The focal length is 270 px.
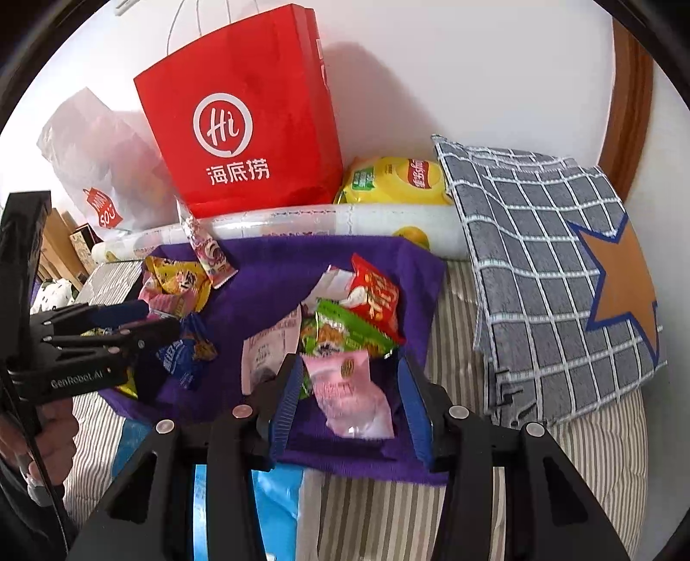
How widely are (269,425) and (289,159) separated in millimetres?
271

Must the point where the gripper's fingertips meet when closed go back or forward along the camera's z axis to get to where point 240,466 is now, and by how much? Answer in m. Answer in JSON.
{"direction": "back", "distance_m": 0.076}

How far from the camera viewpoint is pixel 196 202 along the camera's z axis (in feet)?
1.069

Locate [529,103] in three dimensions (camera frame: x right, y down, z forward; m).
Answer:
(0.261, -0.278, 0.245)

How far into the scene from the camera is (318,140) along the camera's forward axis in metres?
0.244

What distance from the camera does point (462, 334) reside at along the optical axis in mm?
225

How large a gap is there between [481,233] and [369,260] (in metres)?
0.108

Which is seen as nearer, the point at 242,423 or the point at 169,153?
the point at 242,423

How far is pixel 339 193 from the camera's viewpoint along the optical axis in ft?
1.040

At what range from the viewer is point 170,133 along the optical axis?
233 mm

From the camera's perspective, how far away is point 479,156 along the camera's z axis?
0.864ft

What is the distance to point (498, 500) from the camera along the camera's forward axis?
0.425 ft

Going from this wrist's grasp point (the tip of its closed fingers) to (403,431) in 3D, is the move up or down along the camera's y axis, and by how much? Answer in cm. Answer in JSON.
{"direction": "down", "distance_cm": 4.9}

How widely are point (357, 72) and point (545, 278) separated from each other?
33.8cm

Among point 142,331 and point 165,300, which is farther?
point 165,300

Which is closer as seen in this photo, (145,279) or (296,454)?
(296,454)

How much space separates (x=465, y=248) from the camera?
0.827ft

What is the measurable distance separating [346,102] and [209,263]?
0.281 meters

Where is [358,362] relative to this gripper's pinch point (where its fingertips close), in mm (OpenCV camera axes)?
(3, 0, 10)

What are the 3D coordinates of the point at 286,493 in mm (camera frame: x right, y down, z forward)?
(-34, 106, 109)

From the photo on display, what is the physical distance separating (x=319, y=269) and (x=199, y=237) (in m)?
0.146

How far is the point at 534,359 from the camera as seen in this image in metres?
0.156

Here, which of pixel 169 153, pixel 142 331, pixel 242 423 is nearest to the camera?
pixel 242 423

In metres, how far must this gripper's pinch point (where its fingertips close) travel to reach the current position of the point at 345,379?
0.019

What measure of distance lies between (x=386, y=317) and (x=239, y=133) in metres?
0.252

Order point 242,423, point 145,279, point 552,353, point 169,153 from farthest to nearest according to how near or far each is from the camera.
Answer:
point 169,153 → point 145,279 → point 552,353 → point 242,423

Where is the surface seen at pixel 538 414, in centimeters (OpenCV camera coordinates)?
(13.3, 8.6, 13.9)
